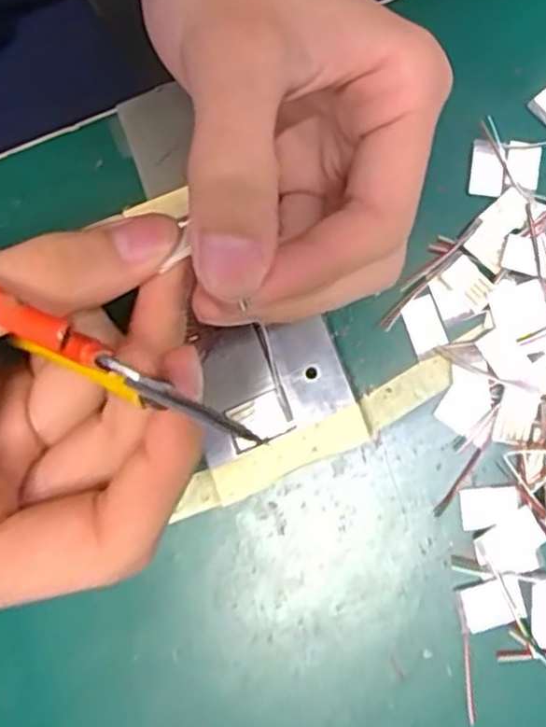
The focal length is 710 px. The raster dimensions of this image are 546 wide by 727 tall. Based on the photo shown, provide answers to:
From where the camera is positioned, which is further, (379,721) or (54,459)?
(379,721)

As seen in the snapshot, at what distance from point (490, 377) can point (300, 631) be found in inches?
3.77

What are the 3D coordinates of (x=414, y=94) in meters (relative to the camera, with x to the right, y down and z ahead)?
(0.035, -0.067, 0.165)

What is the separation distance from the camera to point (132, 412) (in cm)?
18.9

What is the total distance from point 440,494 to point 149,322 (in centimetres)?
11.3

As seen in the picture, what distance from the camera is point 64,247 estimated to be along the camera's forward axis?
172 millimetres

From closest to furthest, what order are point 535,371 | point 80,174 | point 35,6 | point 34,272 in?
point 34,272 < point 535,371 < point 80,174 < point 35,6

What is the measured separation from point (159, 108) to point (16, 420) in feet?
0.384

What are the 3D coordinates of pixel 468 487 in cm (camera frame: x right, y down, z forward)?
(6.3, 3.7, 23.6)

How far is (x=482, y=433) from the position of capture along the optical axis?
234 millimetres

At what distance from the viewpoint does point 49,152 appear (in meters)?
0.260

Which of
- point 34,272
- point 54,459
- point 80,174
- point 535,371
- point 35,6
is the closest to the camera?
point 34,272

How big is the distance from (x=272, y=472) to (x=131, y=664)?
0.072m

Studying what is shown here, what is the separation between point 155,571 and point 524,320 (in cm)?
14.2

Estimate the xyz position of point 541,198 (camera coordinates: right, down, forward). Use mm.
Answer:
(92, -56, 229)

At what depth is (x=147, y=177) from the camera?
0.254m

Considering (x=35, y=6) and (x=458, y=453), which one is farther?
(x=35, y=6)

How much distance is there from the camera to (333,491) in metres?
0.245

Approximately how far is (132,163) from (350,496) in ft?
0.446

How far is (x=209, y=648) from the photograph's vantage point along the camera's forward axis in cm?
25.3

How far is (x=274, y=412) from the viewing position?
0.238 metres

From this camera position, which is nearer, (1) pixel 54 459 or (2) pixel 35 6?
(1) pixel 54 459

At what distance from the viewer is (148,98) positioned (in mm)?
255
